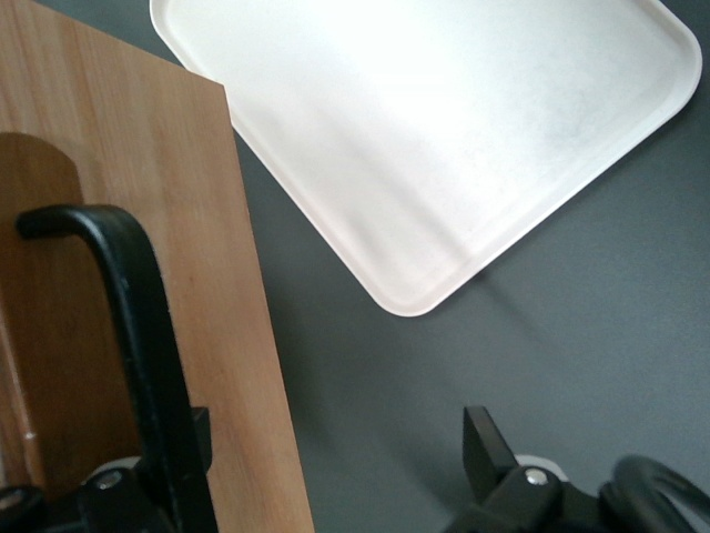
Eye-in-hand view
Work out which of point 371,294 and point 33,279 is closer to the camera. Answer in JSON.
Answer:
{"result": "point 33,279"}
Depth reading at point 9,173 (cm)? Answer in JSON.
Answer:
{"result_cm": 12.4}
Between point 47,406 and point 9,173, how far is it (cm)? Answer in JSON.
Answer:
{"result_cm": 6.9}
